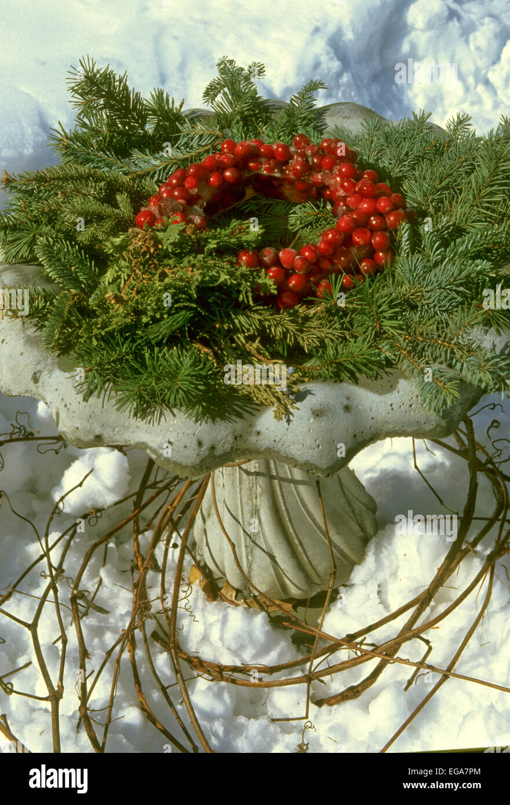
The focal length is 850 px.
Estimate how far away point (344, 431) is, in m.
0.612
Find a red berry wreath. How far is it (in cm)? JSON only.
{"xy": [295, 185], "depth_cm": 71.9}
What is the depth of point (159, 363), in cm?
61.6
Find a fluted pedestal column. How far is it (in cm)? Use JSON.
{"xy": [284, 528], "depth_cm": 86.2}
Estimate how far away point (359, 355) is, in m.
0.623
